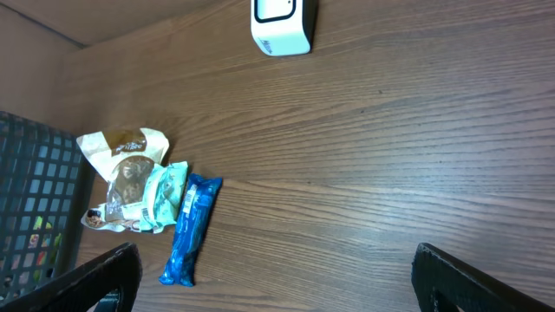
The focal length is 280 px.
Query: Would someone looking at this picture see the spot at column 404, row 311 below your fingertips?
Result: Yes.
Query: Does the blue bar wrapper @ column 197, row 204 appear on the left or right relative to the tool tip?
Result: Left!
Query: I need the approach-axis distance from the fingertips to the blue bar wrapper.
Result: 31.2 cm.
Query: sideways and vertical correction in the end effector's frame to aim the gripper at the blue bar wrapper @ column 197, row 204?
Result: 12.9 cm left, then 19.3 cm down.
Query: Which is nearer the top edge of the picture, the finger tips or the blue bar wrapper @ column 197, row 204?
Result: The blue bar wrapper @ column 197, row 204.
